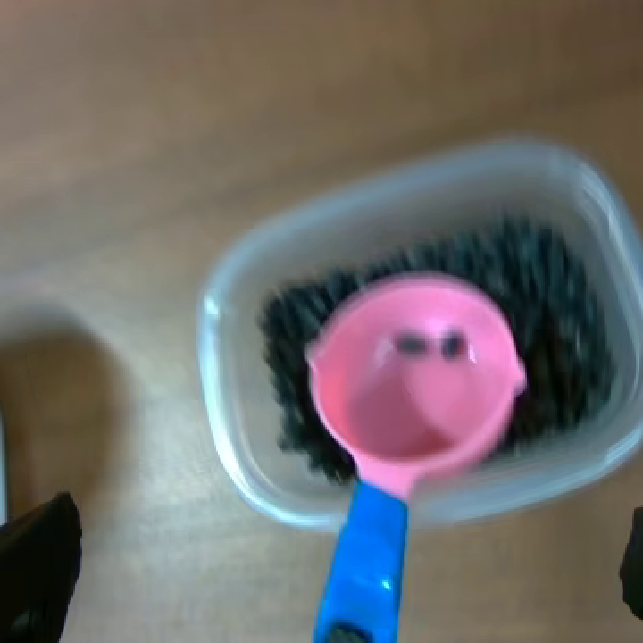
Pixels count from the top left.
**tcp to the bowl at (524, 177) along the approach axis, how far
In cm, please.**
Roughly 13.6 centimetres ahead of the tips.

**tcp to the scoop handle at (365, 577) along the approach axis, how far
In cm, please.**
Roughly 5.8 centimetres ahead of the tips.

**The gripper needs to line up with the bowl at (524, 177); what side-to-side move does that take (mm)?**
56 millimetres to the right to line up with the bowl at (524, 177).

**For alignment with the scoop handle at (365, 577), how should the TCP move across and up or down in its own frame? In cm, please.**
The sideways and vertical offset from the gripper's axis to the scoop handle at (365, 577) is 0.1 centimetres to the right and 7.6 centimetres down.

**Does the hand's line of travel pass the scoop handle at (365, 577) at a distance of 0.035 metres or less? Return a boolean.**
false

